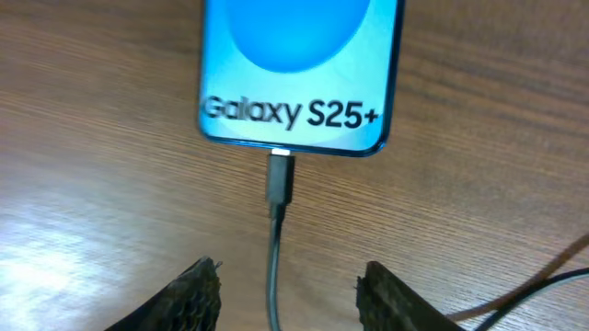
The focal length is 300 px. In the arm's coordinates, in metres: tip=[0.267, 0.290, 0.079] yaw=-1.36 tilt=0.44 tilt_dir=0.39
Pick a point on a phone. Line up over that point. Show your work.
Phone: pixel (299, 61)
Going straight down, the gripper lands at: (304, 222)
Offset right in the picture ≈ 0.001 m
Offset up in the picture ≈ 0.071 m
Picture right, in the arm's axes = (cos(yaw), sin(yaw)) = (cos(-1.36), sin(-1.36)) = (0.209, -0.978)
Picture up, in the arm's axes = (-sin(yaw), cos(yaw)) = (0.978, 0.209)
Move = offset right × picture right + offset up × picture up = 0.001 × (0.209, -0.978) + 0.071 × (0.978, 0.209) = (0.070, 0.014) m
New position = tip + move = (0.267, 0.290) + (0.070, 0.014) = (0.337, 0.304) m
Distance to move = √(0.070² + 0.014²) = 0.071 m
Lined up to begin with (within 0.02 m)? 0.071 ≥ 0.02, so no
